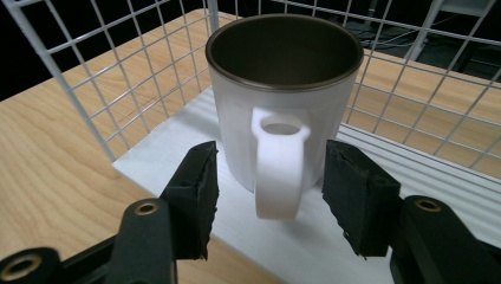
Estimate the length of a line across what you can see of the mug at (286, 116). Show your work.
Actual span ≈ 7.4 cm
Opposite edges: (214, 91), (334, 133)
Span in the image = sqrt((334 - 214)^2 + (133 - 91)^2) = 127 px
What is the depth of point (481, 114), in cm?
27.7
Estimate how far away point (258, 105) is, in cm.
12.6
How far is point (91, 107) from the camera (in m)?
0.301
